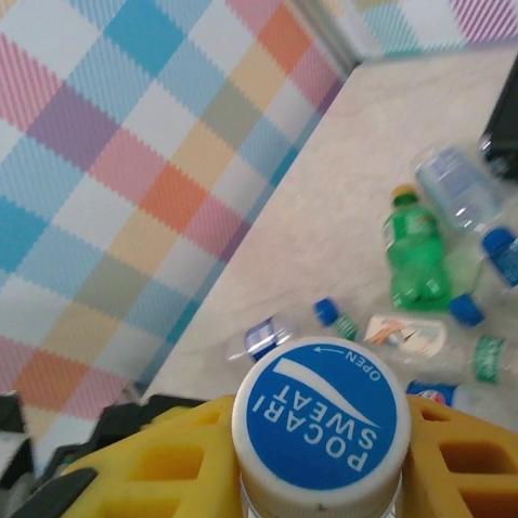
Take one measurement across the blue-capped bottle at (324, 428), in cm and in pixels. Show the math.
Real size ~ 3.0 cm
Edges: (232, 428), (410, 428)
Apparent size = 410 - 232 = 178 px
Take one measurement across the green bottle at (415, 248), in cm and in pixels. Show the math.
Real size ~ 5.8 cm
Edges: (387, 252), (444, 245)
Apparent size = sqrt((444 - 387)**2 + (252 - 245)**2) = 57 px
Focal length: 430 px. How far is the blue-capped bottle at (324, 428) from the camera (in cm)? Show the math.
Depth = focal length * real size / apparent size = 430 * 3.0 / 178 = 7.2 cm
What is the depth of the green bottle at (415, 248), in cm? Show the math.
Depth = focal length * real size / apparent size = 430 * 5.8 / 57 = 43.8 cm
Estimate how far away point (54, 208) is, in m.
0.600
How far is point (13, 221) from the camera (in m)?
0.574
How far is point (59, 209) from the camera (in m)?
0.603
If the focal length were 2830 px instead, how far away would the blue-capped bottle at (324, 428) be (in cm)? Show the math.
Depth = focal length * real size / apparent size = 2830 * 3.0 / 178 = 47.7 cm
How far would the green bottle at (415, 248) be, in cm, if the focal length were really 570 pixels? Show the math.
Depth = focal length * real size / apparent size = 570 * 5.8 / 57 = 58.0 cm
